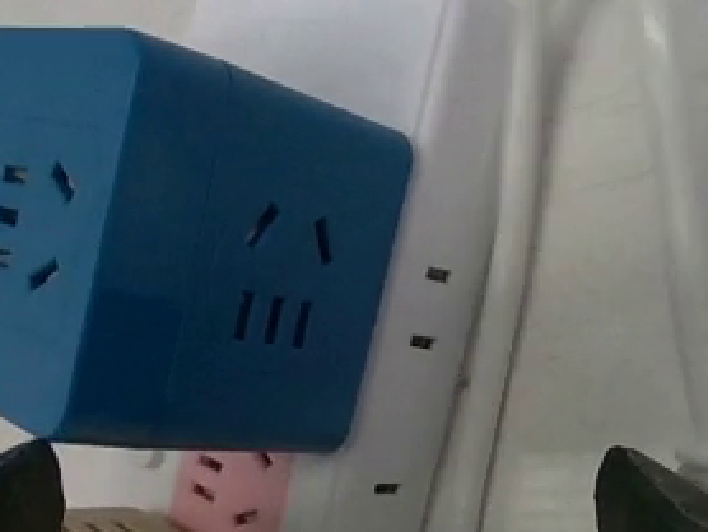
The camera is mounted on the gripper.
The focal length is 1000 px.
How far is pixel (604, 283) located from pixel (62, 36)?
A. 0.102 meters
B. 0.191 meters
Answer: A
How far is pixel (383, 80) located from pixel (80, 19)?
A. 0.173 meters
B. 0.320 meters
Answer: A
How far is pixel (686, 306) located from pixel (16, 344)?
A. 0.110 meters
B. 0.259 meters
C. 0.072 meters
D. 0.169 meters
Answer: A
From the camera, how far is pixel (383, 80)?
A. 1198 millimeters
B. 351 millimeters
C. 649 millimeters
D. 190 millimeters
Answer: D
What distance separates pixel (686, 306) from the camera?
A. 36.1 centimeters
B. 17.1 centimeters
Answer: B
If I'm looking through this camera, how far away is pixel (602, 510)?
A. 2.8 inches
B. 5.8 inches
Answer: B
